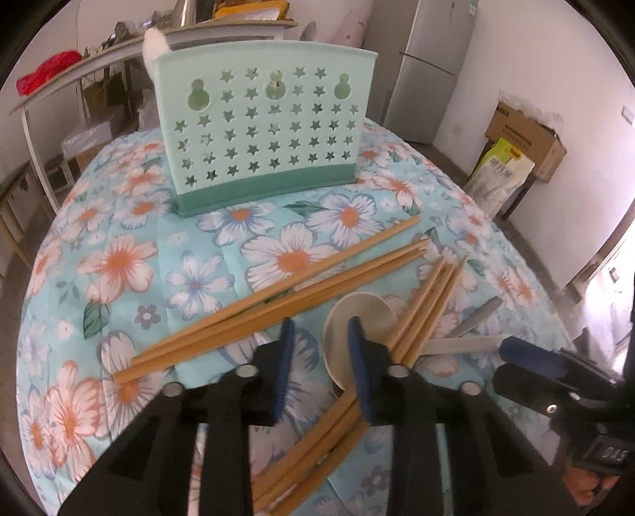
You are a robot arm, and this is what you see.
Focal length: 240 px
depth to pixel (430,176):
31.3 centimeters
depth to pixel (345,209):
19.6 centimeters
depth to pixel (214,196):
18.6 centimeters
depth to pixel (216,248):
16.1 centimeters
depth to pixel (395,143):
35.4 centimeters
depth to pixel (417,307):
14.7 centimeters
